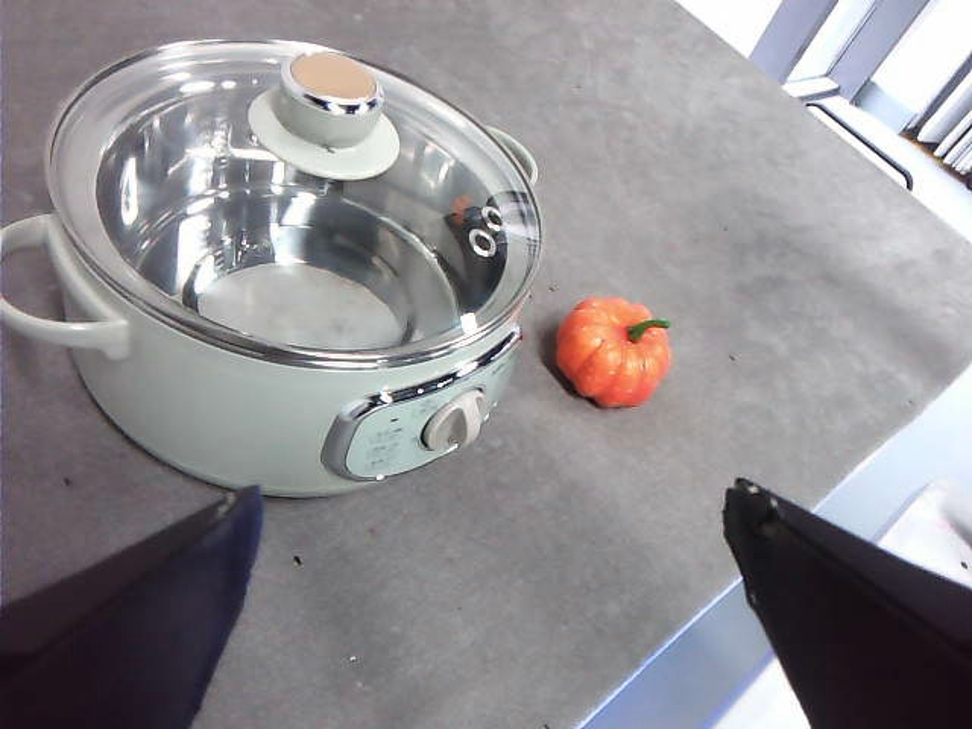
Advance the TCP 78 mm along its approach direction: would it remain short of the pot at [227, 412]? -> Yep.
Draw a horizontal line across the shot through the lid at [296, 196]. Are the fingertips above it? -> Nope.
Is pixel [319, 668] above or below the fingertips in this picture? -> Below.
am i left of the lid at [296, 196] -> Nope.
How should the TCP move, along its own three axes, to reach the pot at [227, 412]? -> Left by 121 mm; down by 56 mm; forward by 167 mm.
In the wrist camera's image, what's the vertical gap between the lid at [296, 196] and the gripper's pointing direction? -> Up by 17 mm.
